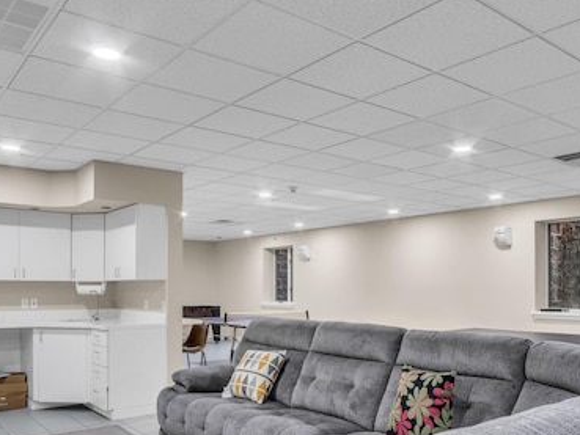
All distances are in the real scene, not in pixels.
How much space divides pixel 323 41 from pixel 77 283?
4.80 metres

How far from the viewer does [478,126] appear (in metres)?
4.28

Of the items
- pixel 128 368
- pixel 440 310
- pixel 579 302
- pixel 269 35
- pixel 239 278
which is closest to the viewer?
pixel 269 35

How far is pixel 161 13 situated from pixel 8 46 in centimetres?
95

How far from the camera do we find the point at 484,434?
2.81ft

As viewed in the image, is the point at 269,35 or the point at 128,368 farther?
the point at 128,368

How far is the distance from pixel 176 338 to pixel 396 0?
4.47 m

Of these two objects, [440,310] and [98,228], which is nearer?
[98,228]

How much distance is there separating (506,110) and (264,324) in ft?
7.93

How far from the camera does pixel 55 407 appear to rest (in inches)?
234

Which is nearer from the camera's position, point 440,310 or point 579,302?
point 579,302

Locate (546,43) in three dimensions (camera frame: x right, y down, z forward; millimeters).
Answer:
(1299, -880, 2848)

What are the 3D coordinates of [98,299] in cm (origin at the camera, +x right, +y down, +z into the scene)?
(-228, 99, 691)

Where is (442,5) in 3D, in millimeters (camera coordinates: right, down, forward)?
(676, -930, 2527)

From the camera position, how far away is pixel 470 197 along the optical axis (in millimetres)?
7391

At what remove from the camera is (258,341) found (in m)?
4.47

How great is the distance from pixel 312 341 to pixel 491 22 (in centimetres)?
236

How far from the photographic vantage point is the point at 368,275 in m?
10.1

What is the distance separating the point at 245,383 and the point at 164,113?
199cm

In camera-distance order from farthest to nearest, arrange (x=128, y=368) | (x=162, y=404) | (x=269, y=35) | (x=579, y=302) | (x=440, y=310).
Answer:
(x=440, y=310), (x=579, y=302), (x=128, y=368), (x=162, y=404), (x=269, y=35)

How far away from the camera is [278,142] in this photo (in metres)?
4.85

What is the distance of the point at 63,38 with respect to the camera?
2.95 m

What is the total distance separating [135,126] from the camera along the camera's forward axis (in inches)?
176
